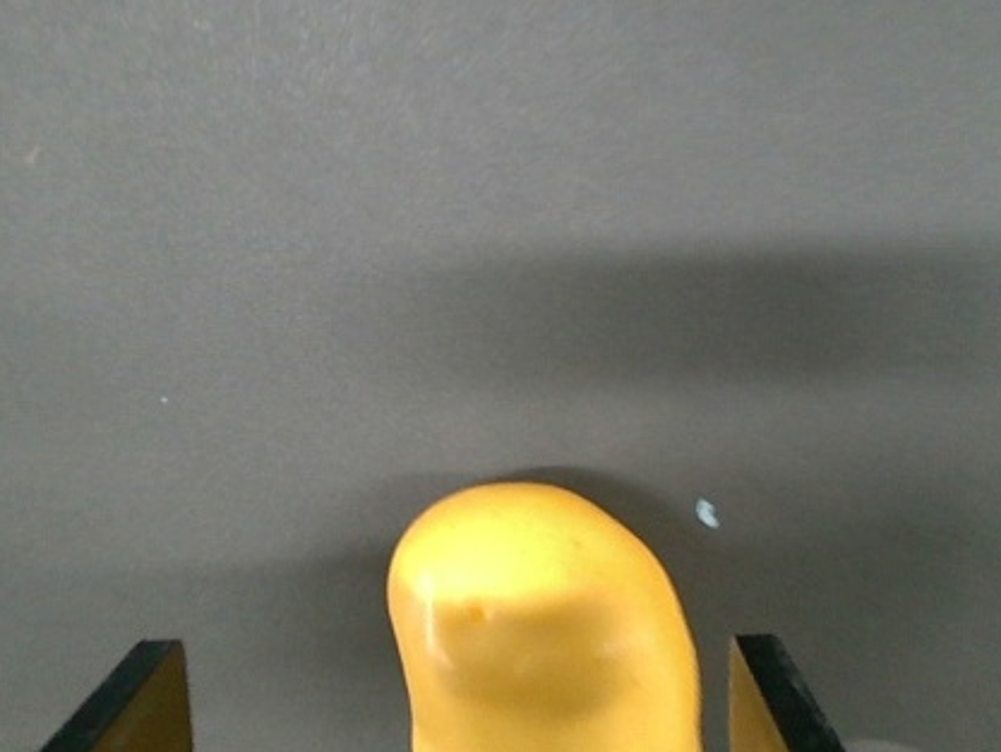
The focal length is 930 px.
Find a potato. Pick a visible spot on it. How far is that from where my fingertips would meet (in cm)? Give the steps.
Where the fingertips would meet: pixel (462, 698), depth ≈ 16.4 cm
Potato: pixel (546, 697), depth ≈ 17.7 cm
Ahead = object depth − fingertip depth = 17.7 − 16.4 = 1.3 cm
Right of the fingertips ≈ 1.5 cm
Down from the fingertips ≈ 0.5 cm
Distance = √(ahead² + right² + down²) = √(1.3² + 1.5² + 0.5²) = 2.0 cm
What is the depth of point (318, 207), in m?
0.205
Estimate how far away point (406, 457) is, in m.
0.215
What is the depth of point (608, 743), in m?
0.179
